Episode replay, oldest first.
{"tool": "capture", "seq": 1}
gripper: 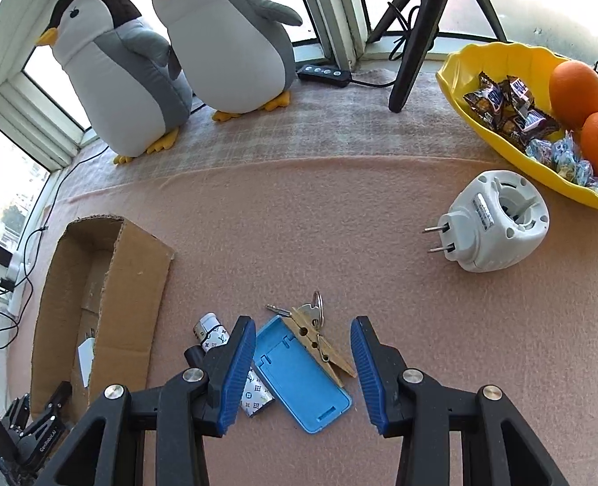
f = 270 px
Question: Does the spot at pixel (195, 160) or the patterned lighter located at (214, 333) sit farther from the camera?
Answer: The spot at pixel (195, 160).

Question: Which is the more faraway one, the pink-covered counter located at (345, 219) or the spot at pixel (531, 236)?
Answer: The pink-covered counter located at (345, 219).

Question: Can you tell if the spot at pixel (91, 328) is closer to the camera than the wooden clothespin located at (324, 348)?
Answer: No.

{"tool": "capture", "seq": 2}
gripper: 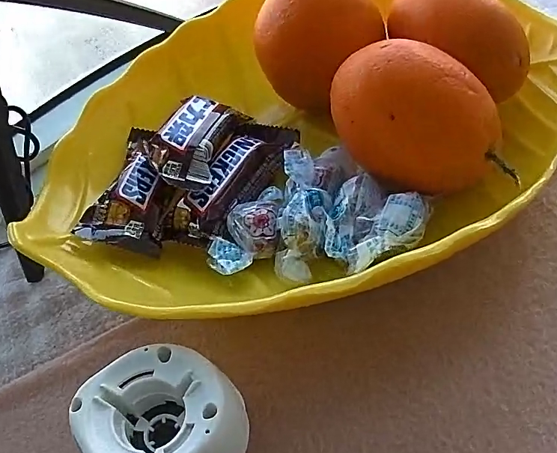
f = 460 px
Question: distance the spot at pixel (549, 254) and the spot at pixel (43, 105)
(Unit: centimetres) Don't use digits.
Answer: Thirty-four centimetres.

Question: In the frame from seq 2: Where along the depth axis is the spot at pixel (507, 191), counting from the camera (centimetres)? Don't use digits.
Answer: Eighteen centimetres.

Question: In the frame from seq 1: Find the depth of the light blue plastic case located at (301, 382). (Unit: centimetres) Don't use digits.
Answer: Sixteen centimetres.

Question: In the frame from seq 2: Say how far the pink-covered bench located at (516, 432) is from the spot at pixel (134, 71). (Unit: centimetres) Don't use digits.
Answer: Twenty-six centimetres.

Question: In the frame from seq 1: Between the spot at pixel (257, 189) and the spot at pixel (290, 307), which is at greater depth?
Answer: The spot at pixel (257, 189).

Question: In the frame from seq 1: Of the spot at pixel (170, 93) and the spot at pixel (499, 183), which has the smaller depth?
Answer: The spot at pixel (499, 183).

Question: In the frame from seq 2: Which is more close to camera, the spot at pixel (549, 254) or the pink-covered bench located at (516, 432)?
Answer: The pink-covered bench located at (516, 432).

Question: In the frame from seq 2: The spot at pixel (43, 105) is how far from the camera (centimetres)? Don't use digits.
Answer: Thirty-two centimetres.

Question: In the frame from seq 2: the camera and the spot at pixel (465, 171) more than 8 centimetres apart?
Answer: Yes.

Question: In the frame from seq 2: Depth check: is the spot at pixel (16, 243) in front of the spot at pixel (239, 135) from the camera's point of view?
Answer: Yes.

